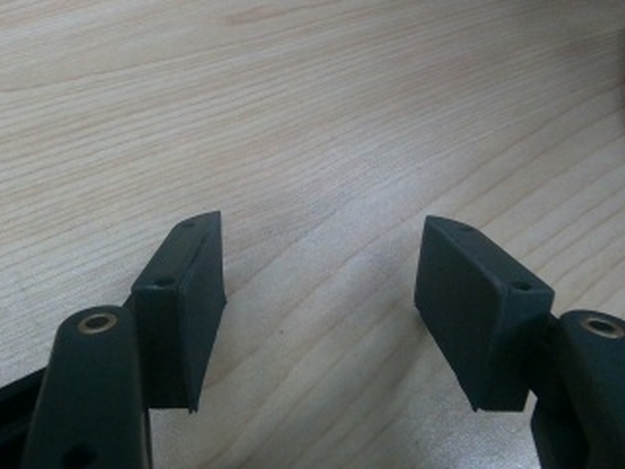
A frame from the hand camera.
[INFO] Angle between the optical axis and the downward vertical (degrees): 30
